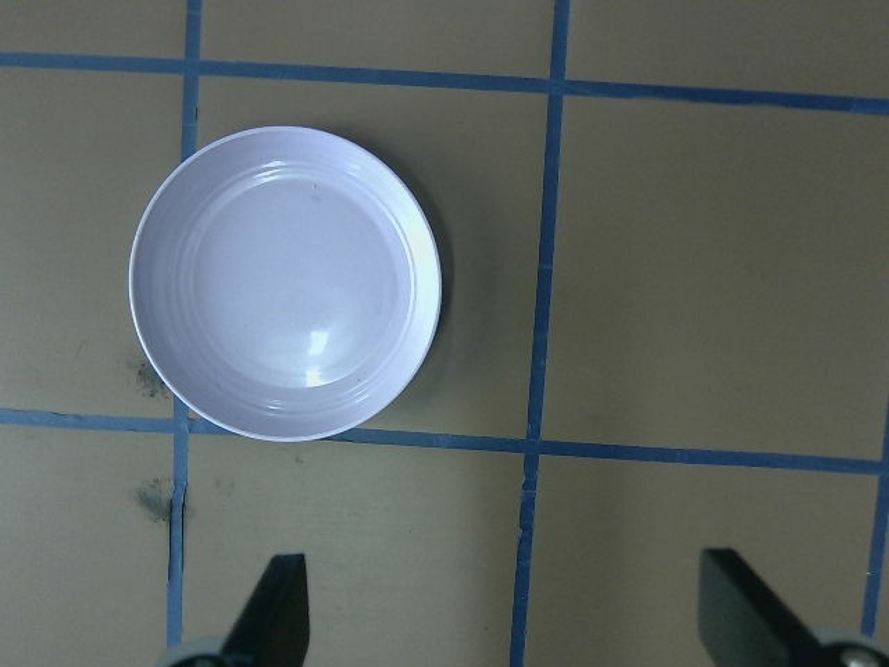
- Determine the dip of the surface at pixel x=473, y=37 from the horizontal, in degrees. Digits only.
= 0
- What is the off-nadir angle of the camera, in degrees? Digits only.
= 4
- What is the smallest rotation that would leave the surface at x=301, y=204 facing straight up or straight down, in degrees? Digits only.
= 3
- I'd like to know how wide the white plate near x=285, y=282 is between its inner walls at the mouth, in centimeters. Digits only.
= 19
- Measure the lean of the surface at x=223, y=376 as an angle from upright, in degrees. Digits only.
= 63
